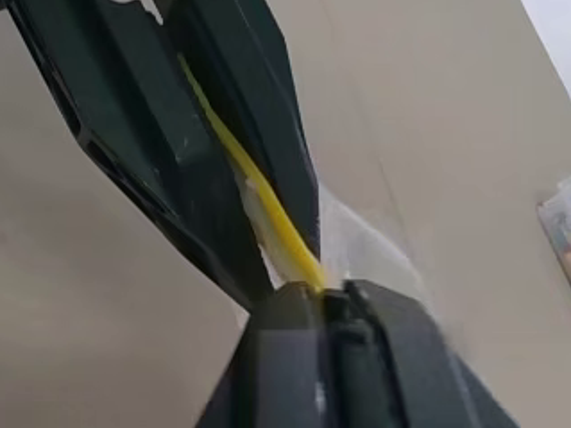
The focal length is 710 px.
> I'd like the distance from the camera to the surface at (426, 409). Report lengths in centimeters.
6.6 cm
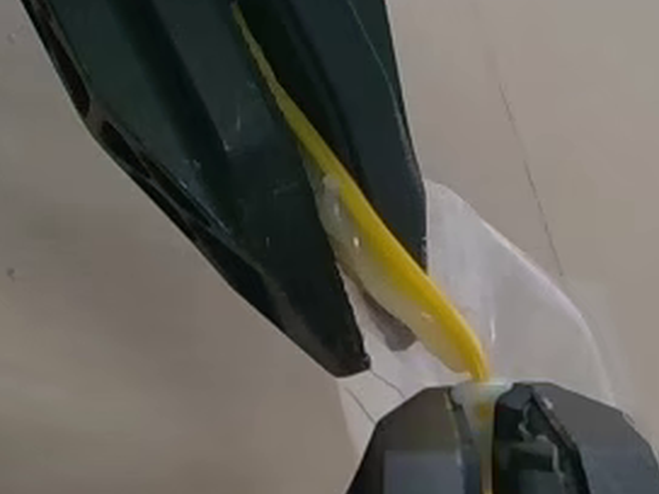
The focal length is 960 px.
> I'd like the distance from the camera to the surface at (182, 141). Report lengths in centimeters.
11.0 cm
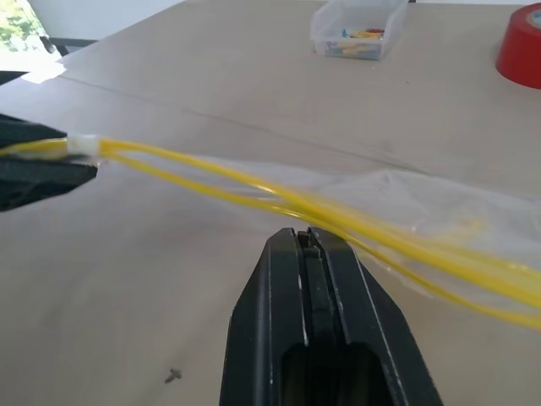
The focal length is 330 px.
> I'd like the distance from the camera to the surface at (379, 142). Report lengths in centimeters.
28.8 cm
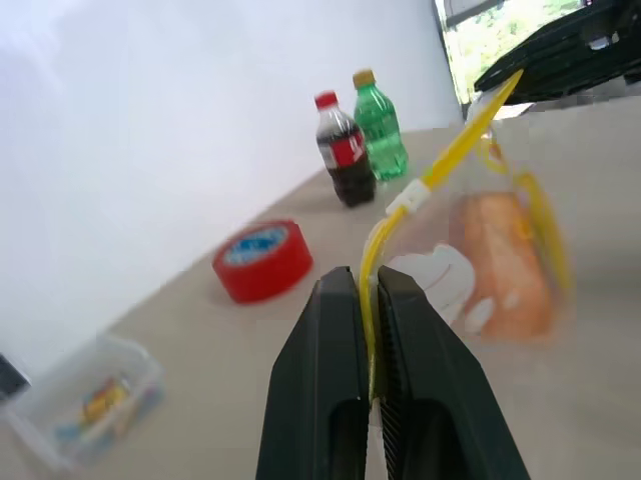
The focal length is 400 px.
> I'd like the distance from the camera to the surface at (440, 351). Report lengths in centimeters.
6.6 cm
